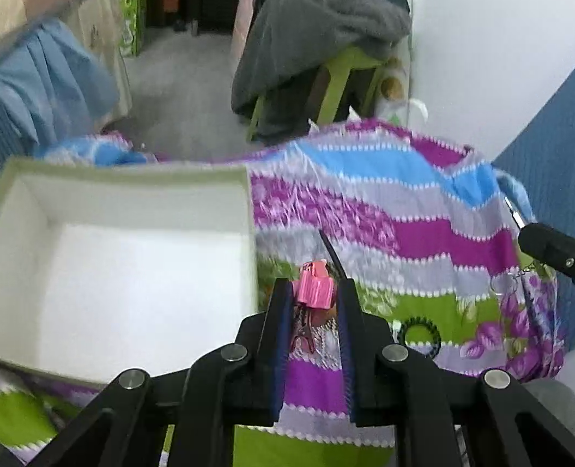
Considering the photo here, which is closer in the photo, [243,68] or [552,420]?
[552,420]

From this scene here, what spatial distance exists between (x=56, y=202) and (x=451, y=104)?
78.9cm

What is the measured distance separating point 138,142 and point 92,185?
793mm

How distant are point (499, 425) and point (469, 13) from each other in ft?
2.719

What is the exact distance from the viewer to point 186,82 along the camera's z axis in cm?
117.5

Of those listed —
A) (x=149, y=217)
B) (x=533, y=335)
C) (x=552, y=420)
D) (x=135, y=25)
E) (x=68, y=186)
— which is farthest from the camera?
(x=135, y=25)

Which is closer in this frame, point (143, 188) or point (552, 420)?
point (552, 420)

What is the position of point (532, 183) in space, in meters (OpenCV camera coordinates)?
(0.384, -0.070, 0.423)

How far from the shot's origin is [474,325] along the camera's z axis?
1.202 feet

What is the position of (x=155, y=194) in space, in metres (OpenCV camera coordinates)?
(-0.119, -0.033, 0.284)

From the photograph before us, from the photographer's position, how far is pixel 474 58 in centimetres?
57.8

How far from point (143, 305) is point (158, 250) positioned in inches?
2.42

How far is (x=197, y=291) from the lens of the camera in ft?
1.060

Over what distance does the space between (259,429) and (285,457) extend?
0.035 meters

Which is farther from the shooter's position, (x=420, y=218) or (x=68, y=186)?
(x=420, y=218)

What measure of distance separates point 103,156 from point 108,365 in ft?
0.832

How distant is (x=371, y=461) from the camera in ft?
0.875

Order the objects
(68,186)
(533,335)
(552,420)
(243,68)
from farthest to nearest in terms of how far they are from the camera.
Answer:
1. (243,68)
2. (533,335)
3. (68,186)
4. (552,420)

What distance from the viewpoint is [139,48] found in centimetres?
121.8

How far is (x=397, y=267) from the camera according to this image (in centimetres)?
39.0

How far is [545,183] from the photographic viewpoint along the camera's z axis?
0.398 metres

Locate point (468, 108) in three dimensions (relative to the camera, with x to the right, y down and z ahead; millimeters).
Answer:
(397, -270, 622)

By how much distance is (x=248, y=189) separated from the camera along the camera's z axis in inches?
10.38
